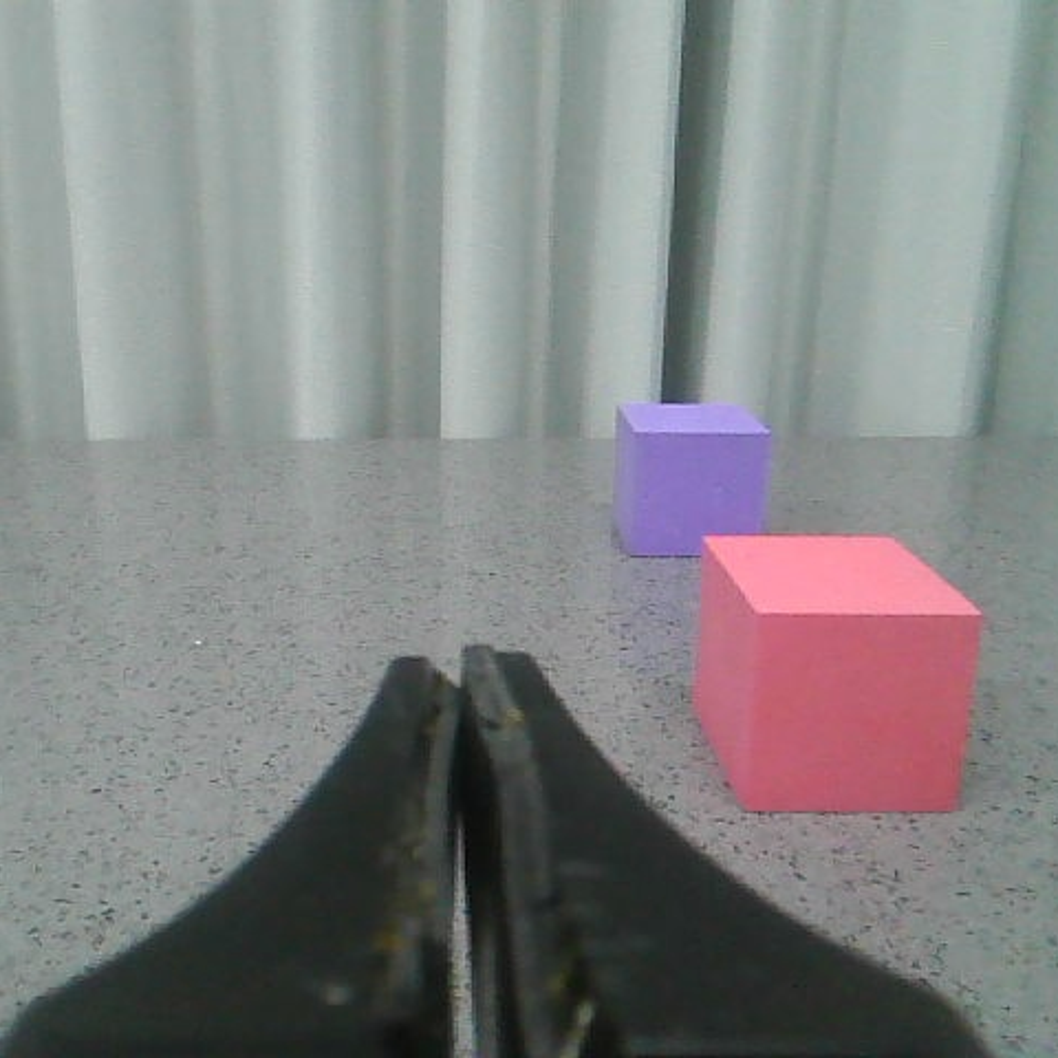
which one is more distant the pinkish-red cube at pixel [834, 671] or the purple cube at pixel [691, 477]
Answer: the purple cube
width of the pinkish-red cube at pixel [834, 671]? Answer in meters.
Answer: 0.083 m
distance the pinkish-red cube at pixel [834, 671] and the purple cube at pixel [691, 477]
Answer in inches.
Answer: 7.9 in
